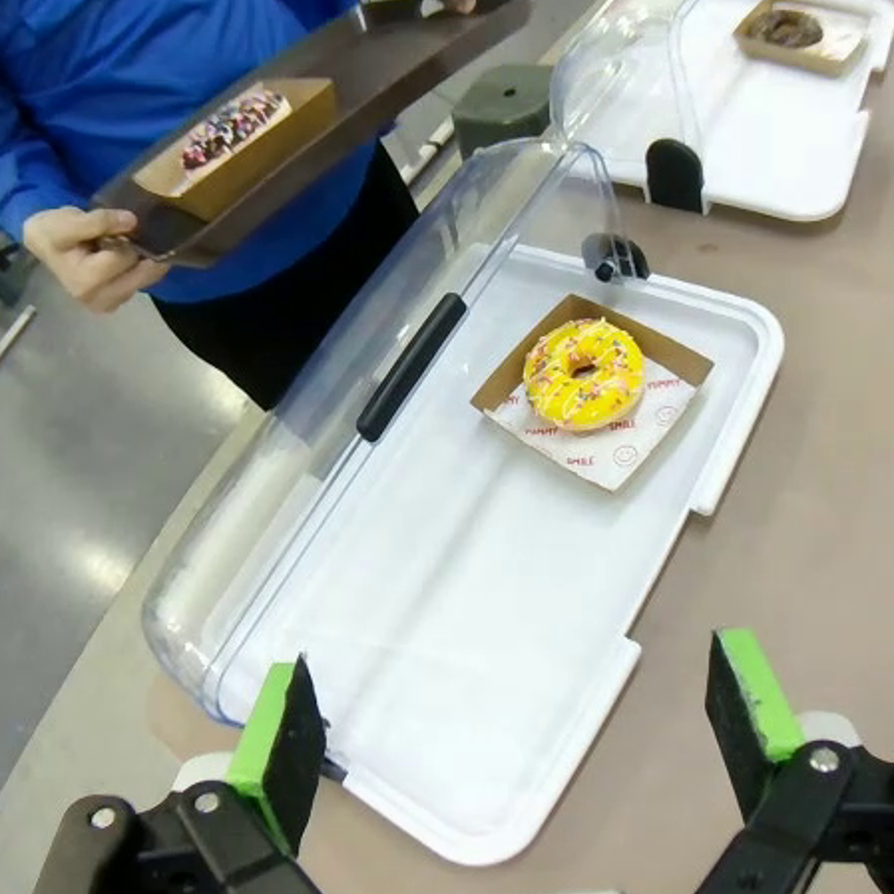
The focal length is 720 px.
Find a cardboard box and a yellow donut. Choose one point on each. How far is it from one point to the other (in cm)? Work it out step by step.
Cardboard box: at (602, 456), depth ≈ 51.9 cm
Yellow donut: at (586, 371), depth ≈ 54.7 cm
Offset in the image plane ≈ 6.5 cm
Depth offset = 54.7 - 51.9 = 2.8 cm
Distance = sqrt(offset in the image plane^2 + depth offset^2) = sqrt(6.5^2 + 2.8^2) = 7.1 cm
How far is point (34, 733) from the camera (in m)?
1.627
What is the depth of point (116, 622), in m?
1.734
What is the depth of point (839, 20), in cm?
70.5
